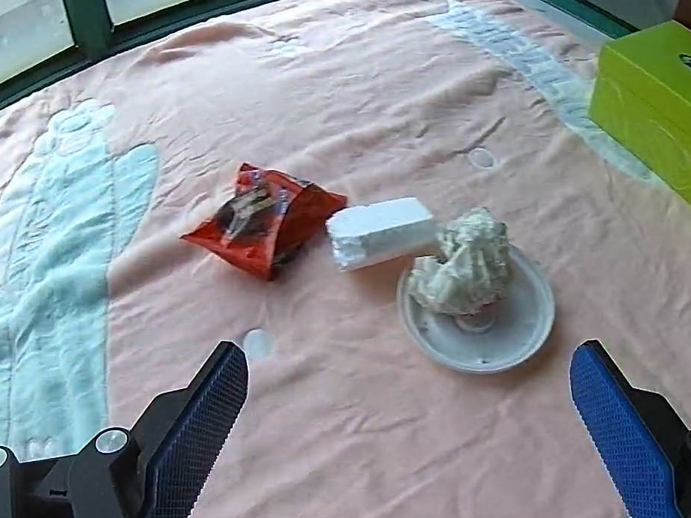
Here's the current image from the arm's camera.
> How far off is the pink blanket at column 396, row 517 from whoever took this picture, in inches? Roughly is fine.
8 in.
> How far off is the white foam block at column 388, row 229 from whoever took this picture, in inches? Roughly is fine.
10 in.
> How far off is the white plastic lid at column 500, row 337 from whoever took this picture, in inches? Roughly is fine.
11 in.
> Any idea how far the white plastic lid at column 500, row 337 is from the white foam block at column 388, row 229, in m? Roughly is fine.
0.10 m.
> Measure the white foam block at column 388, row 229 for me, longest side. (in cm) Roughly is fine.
6 cm.
